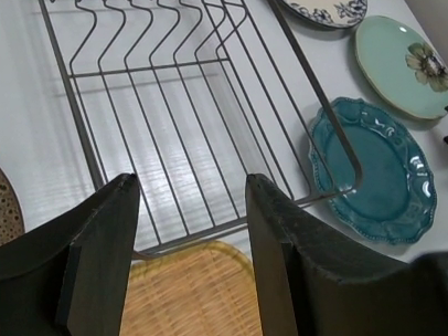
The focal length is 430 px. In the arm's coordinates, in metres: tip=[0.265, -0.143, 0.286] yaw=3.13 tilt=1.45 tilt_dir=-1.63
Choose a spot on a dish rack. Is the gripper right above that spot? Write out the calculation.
Dish rack: pixel (193, 96)
Spot straight below the gripper: (80, 309)
Gap right in the picture ≈ 0.097 m
Gap up in the picture ≈ 0.245 m
Picture right, in the arm's axes = (cos(yaw), sin(yaw)) = (cos(3.13), sin(3.13)) = (-1.000, 0.012)
Picture up, in the arm's axes = (-sin(yaw), cos(yaw)) = (-0.012, -1.000)
Move = gap right * picture right + gap up * picture up = 0.097 * (-1.000, 0.012) + 0.245 * (-0.012, -1.000) = (-0.100, -0.244) m
New position = tip + move = (0.265, -0.143) + (-0.100, -0.244) = (0.165, -0.387) m
Distance to move = sqrt((-0.100)^2 + (-0.244)^2) = 0.264 m
Lined up (within 0.02 m)? 0.264 >= 0.02, so no
